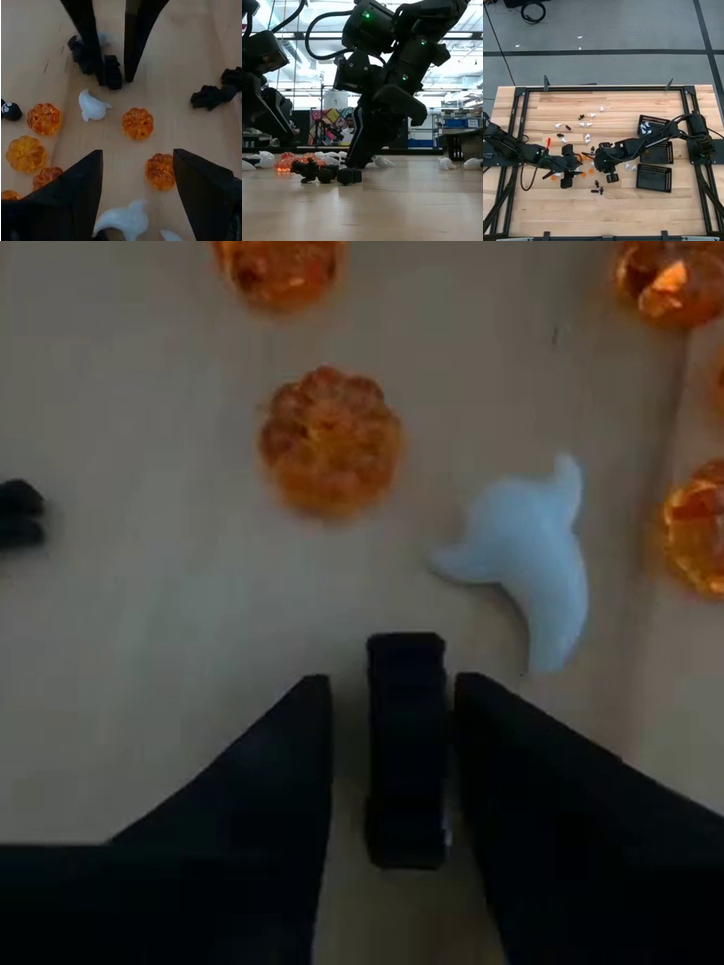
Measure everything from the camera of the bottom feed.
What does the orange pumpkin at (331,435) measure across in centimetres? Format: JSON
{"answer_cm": 2.3}
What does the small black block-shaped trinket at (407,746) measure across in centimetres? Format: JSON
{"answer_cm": 1.1}
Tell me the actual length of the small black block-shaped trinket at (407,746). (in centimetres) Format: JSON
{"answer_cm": 3.4}
